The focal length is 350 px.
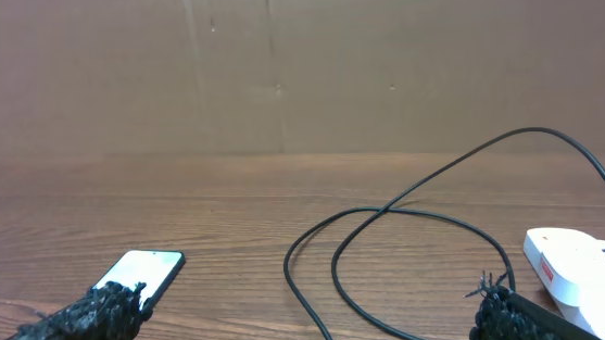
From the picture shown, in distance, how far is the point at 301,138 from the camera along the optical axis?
0.65 meters

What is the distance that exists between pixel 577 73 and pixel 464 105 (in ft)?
0.54

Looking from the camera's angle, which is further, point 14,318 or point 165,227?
point 165,227

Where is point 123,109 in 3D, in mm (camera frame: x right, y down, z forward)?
(-348, -118, 693)

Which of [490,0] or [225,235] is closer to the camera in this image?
[225,235]

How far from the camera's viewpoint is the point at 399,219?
436 millimetres

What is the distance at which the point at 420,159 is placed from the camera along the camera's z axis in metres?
0.59

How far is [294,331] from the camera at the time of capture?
30.3 cm

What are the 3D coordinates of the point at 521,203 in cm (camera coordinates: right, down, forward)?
(28.2, 4.3, 44.2)

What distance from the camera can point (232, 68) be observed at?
24.35 inches

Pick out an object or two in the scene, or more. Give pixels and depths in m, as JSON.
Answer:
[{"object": "brown cardboard wall", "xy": [315, 66], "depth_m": 0.589}]

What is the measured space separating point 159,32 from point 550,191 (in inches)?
25.92

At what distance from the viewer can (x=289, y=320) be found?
0.32m

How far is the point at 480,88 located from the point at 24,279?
666 mm

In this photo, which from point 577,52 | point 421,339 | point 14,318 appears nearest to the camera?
point 421,339

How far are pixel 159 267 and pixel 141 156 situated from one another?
38.9 centimetres

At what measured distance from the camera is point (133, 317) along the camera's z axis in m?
0.09

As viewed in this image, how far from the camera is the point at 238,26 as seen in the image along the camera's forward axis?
0.59 meters
